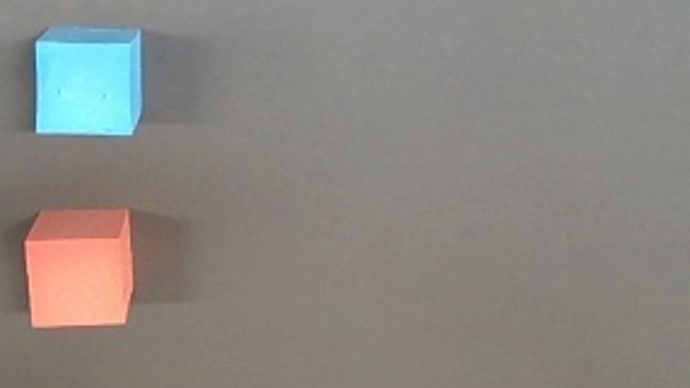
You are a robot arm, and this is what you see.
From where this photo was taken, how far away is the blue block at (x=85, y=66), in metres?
0.574 m
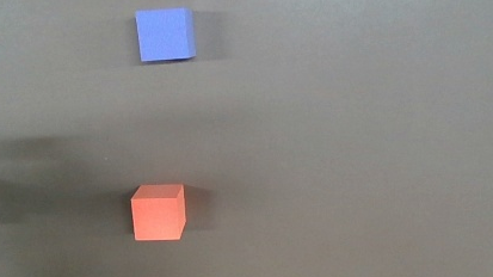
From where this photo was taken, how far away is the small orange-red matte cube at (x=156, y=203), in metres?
0.614 m
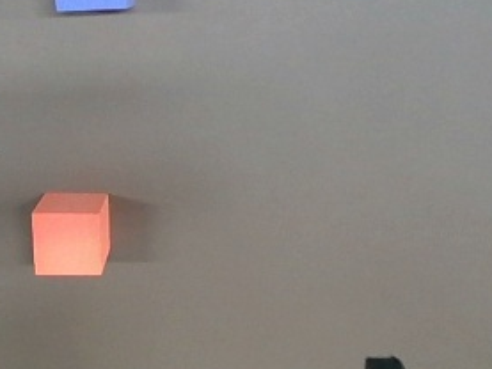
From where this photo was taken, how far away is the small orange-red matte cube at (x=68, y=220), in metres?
0.616 m
